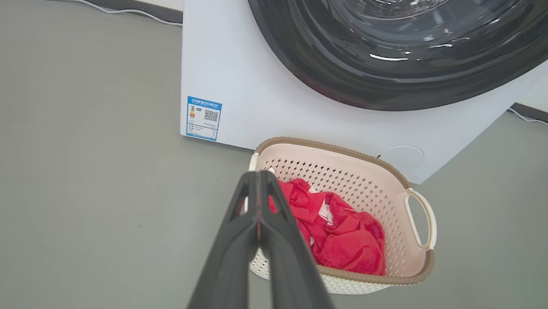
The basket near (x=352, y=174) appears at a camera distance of 0.548 metres.
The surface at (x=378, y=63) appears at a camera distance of 0.434 metres.
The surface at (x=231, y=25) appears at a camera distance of 0.411 metres.
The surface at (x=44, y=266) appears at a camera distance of 0.366 metres.
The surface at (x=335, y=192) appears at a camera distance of 0.578 metres.
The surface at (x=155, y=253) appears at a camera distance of 0.427 metres.
